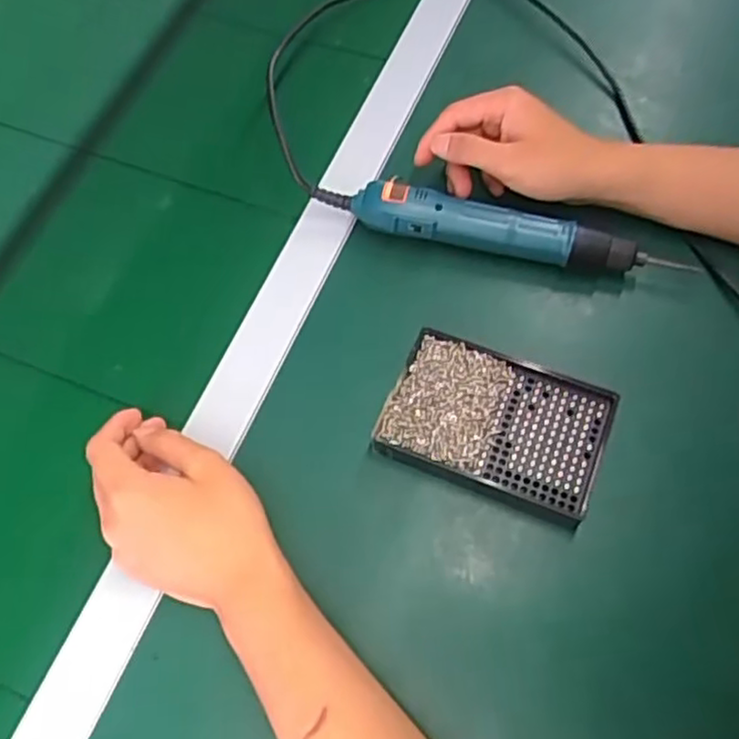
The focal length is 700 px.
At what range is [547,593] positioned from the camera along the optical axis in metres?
0.430

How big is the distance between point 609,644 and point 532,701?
58 mm

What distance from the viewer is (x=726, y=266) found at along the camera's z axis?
51.5 centimetres

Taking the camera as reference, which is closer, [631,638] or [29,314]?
[631,638]

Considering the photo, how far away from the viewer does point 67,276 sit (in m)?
0.525

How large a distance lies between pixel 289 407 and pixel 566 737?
0.852 ft

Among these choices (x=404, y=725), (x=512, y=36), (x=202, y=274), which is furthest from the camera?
(x=512, y=36)

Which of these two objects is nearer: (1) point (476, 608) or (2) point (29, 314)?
(1) point (476, 608)

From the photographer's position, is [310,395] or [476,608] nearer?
[476,608]

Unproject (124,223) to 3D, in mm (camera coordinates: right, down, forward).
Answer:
(-191, -114, 547)

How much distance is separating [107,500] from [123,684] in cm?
11.4

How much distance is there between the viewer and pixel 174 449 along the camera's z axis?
416 millimetres

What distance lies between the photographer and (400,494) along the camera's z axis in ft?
1.479

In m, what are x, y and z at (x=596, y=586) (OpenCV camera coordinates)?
(0.139, 0.133, 0.430)

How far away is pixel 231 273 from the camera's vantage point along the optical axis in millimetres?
552

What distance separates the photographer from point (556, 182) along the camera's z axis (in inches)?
19.35

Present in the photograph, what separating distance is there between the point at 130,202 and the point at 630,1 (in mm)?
473

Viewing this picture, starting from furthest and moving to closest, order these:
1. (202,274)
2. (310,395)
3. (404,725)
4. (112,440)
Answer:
(202,274), (310,395), (112,440), (404,725)

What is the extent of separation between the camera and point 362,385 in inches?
19.42

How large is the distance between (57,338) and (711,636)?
18.68 inches

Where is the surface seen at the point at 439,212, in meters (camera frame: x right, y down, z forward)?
(0.050, -0.113, 0.501)

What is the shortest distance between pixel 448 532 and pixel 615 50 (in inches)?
17.38

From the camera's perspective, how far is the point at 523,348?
0.508m
